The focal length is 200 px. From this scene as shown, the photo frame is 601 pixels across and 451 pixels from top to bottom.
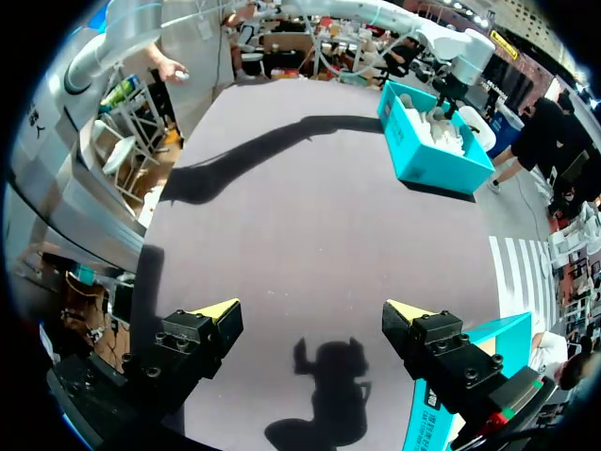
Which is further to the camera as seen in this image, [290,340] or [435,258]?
[435,258]

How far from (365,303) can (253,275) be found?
22.3cm

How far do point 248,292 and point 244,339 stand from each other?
90 mm

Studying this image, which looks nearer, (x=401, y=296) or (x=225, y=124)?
(x=401, y=296)

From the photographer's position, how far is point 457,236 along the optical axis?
41.1 centimetres

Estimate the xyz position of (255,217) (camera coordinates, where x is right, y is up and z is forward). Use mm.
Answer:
(-97, 17, 420)

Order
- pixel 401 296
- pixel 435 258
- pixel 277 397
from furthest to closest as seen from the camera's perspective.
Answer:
pixel 435 258, pixel 401 296, pixel 277 397

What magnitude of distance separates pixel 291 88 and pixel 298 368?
928mm

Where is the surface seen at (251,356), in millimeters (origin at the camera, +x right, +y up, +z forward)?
(-94, -236, 298)

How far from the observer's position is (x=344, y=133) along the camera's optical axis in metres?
0.555

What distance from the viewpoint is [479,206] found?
0.463m

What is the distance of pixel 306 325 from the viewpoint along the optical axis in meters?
0.327

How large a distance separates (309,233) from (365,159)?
0.273m

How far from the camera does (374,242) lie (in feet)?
1.317

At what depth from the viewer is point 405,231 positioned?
41.4 cm

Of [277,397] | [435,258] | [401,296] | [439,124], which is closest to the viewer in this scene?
[277,397]

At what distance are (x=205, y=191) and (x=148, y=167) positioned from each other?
1732 mm

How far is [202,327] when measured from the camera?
0.222 feet

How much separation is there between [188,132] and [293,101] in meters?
0.685

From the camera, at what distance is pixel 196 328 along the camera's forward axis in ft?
0.210

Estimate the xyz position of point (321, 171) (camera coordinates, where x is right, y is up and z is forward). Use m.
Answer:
(0.051, 0.135, 0.481)

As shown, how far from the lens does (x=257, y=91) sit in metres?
0.683

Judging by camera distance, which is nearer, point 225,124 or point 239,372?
point 239,372
